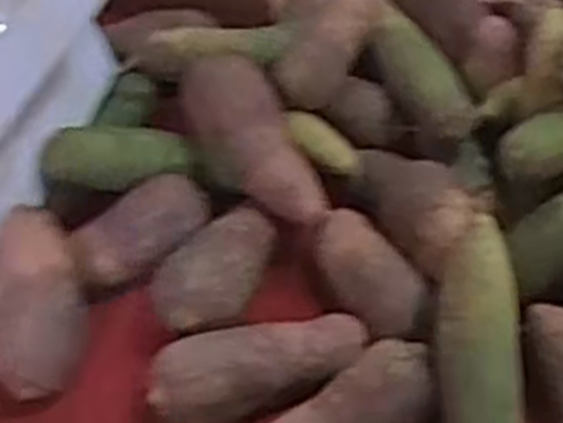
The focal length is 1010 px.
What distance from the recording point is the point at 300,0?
1109 mm

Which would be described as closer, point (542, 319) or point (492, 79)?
point (542, 319)

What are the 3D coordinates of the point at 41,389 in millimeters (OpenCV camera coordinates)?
(-183, 136, 801)

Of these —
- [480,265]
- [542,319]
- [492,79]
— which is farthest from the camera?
[492,79]

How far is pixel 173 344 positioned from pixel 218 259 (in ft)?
0.271

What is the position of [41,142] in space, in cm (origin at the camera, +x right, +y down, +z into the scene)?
(-20.7, -6.1, 88.5)

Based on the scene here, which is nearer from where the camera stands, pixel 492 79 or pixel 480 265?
pixel 480 265

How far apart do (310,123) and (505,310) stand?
291mm

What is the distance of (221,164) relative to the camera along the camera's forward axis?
0.921 m

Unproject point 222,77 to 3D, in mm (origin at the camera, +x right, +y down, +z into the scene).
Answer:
(-53, -121, 906)

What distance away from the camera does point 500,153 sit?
0.822 m

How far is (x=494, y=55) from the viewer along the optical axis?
91.4 centimetres

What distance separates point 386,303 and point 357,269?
36 millimetres

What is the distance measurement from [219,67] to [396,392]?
343 mm

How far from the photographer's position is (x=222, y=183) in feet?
3.052

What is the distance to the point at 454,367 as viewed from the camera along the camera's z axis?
726 millimetres

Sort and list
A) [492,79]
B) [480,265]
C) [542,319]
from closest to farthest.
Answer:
[480,265]
[542,319]
[492,79]

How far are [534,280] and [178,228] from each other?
299 mm

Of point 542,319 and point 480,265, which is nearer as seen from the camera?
point 480,265

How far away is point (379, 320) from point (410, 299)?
0.032m

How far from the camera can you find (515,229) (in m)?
0.823

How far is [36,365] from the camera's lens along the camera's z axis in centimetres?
76.0

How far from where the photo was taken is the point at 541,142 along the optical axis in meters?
0.797
